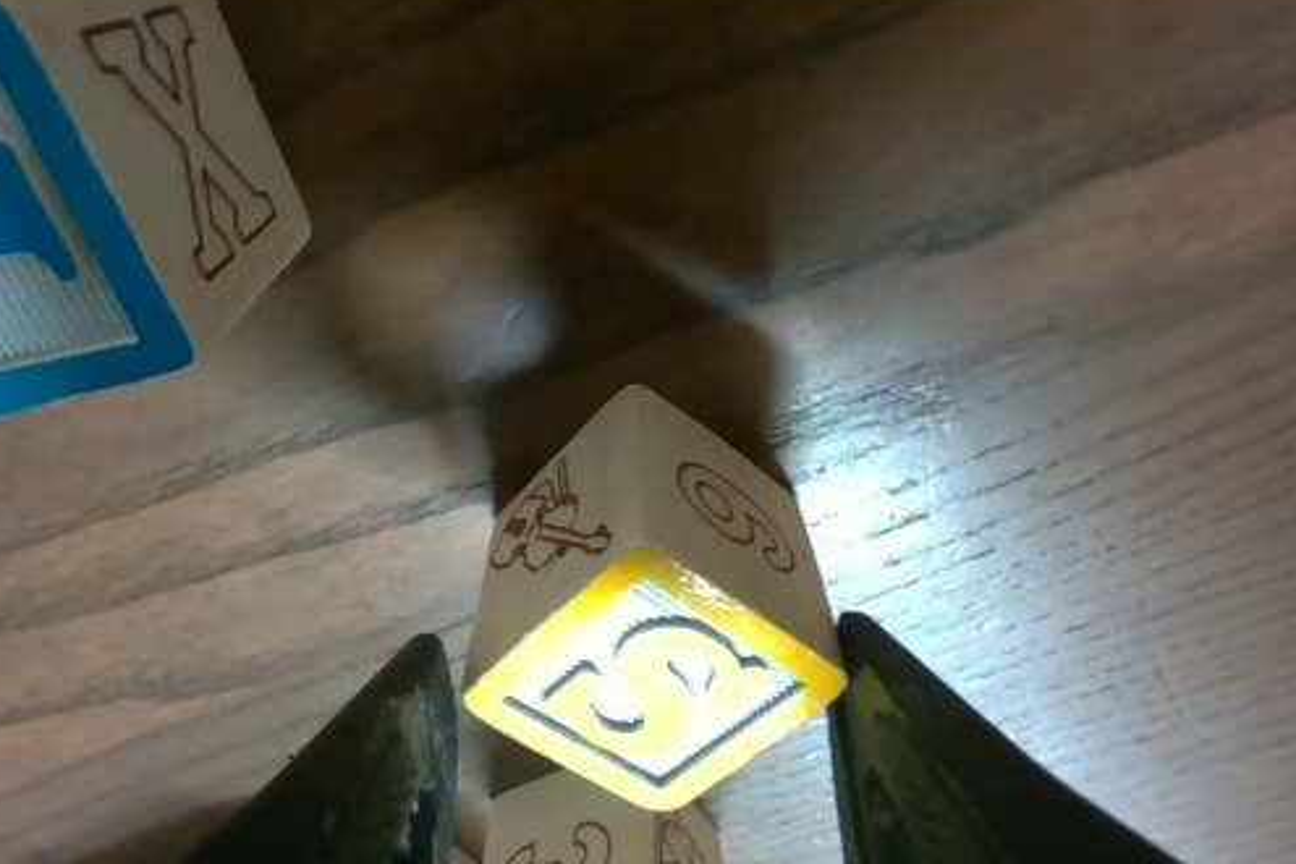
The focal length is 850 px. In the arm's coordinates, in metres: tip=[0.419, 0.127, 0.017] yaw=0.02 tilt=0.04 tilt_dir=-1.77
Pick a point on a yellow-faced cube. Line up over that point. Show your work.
Yellow-faced cube: pixel (642, 668)
Where the gripper would land: (618, 700)
Offset right in the image: about 0.003 m
Offset up in the image: about 0.009 m
Image right, in the arm's axes = (cos(yaw), sin(yaw)) = (cos(0.02), sin(0.02)) = (1.000, 0.020)
Image up, in the arm's axes = (-sin(yaw), cos(yaw)) = (-0.020, 1.000)
Move = offset right * image right + offset up * image up = 0.003 * (1.000, 0.020) + 0.009 * (-0.020, 1.000) = (0.003, 0.009) m
New position = tip + move = (0.419, 0.127) + (0.003, 0.009) = (0.422, 0.136) m
Length of the move = sqrt(0.003^2 + 0.009^2) = 0.009 m
Lined up already (within 0.02 m)? 0.009 < 0.02, so yes
